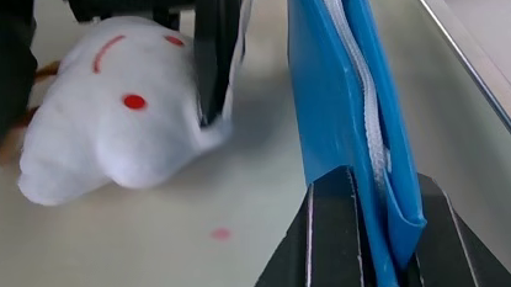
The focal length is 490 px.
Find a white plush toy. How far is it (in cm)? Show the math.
Location: (115, 120)
Endpoints: (21, 158), (193, 72)
Size in the image = √((193 − 21)² + (158 − 72)²) = 192 px
Real size ≈ 6.4 cm
Distance from the camera = focal length × real size ÷ size in the image = 490 × 6.4 ÷ 192 = 16.3 cm
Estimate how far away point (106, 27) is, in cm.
18.1
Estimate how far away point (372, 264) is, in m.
0.069
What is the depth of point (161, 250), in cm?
16.5
